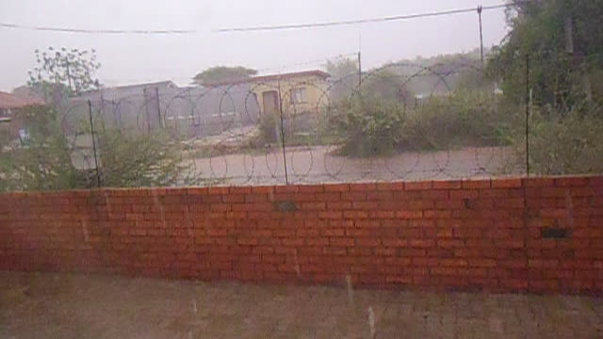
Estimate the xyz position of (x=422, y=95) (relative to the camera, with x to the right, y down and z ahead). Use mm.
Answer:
(1245, -760, 4945)

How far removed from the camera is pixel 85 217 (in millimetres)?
4387

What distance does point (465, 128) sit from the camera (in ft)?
18.4

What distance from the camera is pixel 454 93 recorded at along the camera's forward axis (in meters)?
5.05

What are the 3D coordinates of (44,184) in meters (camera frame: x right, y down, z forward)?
(-2.55, 0.15, 4.79)

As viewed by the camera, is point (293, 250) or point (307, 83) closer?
point (293, 250)

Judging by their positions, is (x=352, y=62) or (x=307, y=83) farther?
(x=352, y=62)

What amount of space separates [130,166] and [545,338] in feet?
12.8

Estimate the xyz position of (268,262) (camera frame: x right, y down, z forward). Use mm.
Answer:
(-266, 761, 3941)

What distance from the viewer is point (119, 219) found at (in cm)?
430

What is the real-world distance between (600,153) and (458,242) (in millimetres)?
1364

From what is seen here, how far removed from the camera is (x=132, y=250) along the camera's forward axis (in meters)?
4.31

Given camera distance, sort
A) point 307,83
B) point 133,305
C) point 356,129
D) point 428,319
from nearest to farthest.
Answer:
point 428,319 < point 133,305 < point 307,83 < point 356,129

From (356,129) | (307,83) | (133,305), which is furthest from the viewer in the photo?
(356,129)

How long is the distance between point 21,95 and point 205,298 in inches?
184

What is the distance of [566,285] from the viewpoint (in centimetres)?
332

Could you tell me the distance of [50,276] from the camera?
458cm

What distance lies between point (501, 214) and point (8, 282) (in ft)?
14.5

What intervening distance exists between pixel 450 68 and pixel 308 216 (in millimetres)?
1883

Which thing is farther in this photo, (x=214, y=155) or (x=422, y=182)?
(x=214, y=155)

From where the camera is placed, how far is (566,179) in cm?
322

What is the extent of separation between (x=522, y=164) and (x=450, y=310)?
159cm

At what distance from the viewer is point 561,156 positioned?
12.9ft
